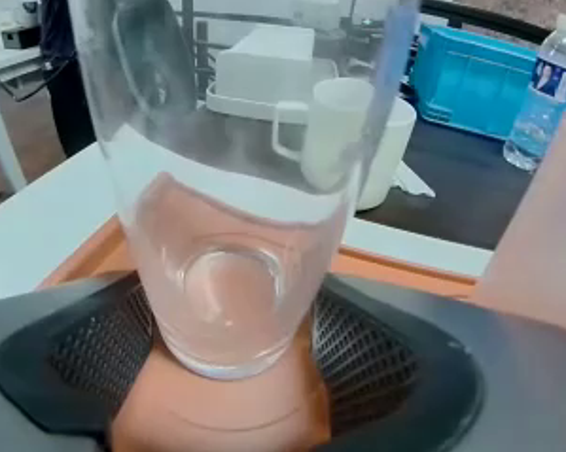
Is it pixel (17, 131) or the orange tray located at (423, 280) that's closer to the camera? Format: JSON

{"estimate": "orange tray located at (423, 280)"}

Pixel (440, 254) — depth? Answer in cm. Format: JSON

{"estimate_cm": 25}

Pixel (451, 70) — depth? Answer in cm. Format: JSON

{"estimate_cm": 40}

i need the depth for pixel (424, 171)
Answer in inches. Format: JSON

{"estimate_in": 14}

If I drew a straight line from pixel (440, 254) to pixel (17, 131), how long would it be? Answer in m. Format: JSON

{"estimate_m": 2.53}

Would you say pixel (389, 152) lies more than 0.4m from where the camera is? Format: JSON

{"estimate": false}

